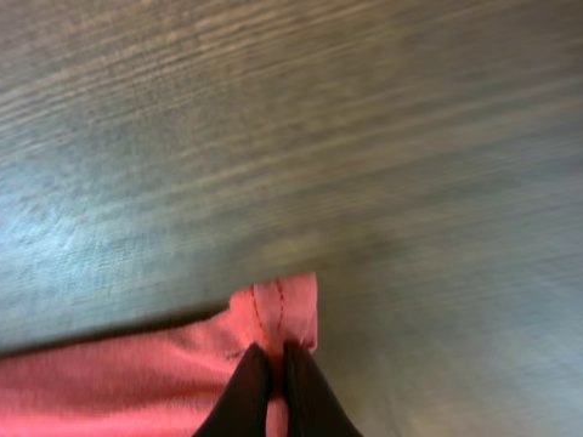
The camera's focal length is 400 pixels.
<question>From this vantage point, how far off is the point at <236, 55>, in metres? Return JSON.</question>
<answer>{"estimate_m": 0.117}</answer>
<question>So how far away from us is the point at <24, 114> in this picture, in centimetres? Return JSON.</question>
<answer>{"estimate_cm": 12.3}</answer>
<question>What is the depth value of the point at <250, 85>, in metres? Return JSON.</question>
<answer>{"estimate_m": 0.118}</answer>
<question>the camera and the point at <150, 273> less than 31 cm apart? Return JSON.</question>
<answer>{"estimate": true}</answer>
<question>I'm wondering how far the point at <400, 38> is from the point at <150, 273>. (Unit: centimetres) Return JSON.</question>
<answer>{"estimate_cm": 10.6}</answer>
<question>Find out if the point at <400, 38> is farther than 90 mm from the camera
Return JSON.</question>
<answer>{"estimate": true}</answer>
